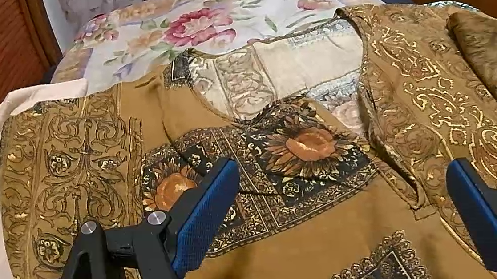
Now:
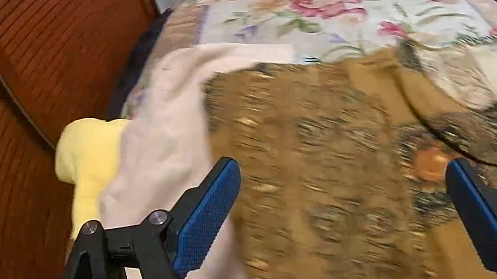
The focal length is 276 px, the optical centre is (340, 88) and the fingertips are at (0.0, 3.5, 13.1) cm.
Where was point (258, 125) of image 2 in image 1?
[20, 161]
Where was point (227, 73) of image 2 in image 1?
[15, 115]
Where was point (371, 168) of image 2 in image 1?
[100, 200]
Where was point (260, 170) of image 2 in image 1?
[18, 200]
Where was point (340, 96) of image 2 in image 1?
[98, 125]
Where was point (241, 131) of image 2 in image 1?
[8, 166]
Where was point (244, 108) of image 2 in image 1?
[14, 145]
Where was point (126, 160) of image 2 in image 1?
out of view
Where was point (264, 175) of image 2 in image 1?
[20, 204]
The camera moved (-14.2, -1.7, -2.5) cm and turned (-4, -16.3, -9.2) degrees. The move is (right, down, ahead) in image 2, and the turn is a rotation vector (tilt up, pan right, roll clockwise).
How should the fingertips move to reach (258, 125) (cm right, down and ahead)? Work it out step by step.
Match in image 1: (20, 161)
Lens distortion: too large to triangulate
Depth by eye: about 17.1 cm
Right of the camera: about -5.3 cm
Down from the camera: about 2.4 cm
From the fingertips = (right, down, depth) - fingertips = (-5.3, 2.4, 17.1) - (0.0, 3.5, 13.1) = (-5.3, -1.1, 4.0) cm
Would closing now pinch that exact spot? no
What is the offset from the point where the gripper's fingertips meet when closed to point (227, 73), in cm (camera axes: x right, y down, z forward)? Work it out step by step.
Match in image 1: (15, 115)
Lens distortion: too large to triangulate
Depth by eye: about 20.2 cm
Right of the camera: about -8.8 cm
Down from the camera: about -1.2 cm
From the fingertips = (right, down, depth) - fingertips = (-8.8, -1.2, 20.2) - (0.0, 3.5, 13.1) = (-8.8, -4.7, 7.1) cm
Would closing now pinch that exact spot? no
